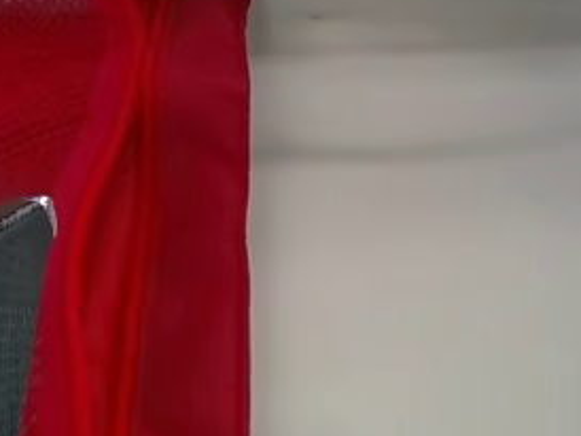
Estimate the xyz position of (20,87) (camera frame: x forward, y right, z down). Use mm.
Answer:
(281, -93, -45)

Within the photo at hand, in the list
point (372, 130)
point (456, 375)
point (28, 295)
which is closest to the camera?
point (28, 295)

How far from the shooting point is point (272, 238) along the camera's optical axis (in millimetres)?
259

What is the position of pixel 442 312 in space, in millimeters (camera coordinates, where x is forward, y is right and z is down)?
(244, 43, 27)

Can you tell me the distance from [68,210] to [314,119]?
94 millimetres

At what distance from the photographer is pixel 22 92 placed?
0.28 metres

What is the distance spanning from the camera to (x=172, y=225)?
25.7cm

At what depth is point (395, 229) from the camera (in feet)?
0.86

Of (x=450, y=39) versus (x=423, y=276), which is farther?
(x=450, y=39)

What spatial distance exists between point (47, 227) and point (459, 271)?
0.17 m

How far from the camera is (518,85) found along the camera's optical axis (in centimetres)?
30.2

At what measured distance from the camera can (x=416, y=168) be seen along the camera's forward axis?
0.28 m

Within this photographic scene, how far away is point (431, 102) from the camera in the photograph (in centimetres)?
29.6

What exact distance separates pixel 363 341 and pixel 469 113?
100mm

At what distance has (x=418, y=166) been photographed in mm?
278

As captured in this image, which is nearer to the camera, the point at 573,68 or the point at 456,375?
the point at 456,375

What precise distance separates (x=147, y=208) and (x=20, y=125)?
0.05 metres

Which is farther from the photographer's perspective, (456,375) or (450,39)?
(450,39)

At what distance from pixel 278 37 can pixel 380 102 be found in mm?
51

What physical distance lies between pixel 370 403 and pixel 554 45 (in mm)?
165

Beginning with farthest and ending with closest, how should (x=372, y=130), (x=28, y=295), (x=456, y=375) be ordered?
(x=372, y=130) → (x=456, y=375) → (x=28, y=295)

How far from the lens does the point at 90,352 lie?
0.22 meters

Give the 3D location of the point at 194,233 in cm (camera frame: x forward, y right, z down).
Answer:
(25.5, -2.9, 0.5)
